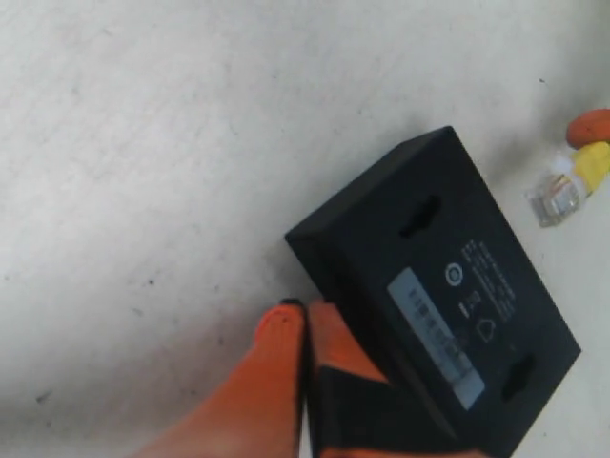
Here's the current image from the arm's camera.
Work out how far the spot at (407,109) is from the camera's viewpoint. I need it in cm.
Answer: 15 cm.
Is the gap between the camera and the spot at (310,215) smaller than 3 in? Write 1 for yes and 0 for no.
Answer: 0
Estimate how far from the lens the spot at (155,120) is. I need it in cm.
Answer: 12 cm.
